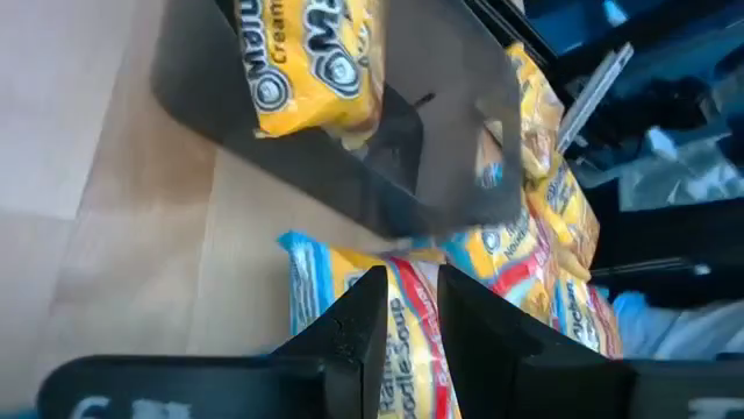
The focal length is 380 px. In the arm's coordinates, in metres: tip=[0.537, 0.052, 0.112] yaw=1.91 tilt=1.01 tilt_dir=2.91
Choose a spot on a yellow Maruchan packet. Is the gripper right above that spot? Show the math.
Yellow Maruchan packet: at (310, 41)
Spot straight below the gripper: (257, 323)
Gap right in the image ≈ -0.033 m (measured parallel to the ground, though from here the point appears right of the landing spot)
Gap up in the image ≈ 0.084 m
Image right, in the arm's axes = (cos(yaw), sin(yaw)) = (cos(1.91), sin(1.91)) = (-0.333, 0.943)
Image up, in the arm's axes = (-sin(yaw), cos(yaw)) = (-0.943, -0.333)
Move = gap right × image right + gap up × image up = -0.033 × (-0.333, 0.943) + 0.084 × (-0.943, -0.333) = (-0.068, -0.059) m
Goal = tip + move = (0.537, 0.052) + (-0.068, -0.059) = (0.469, -0.007) m
Distance to move = √((-0.068)² + (-0.059)²) = 0.090 m
Lined up (within 0.02 m)? 0.090 ≥ 0.02, so no
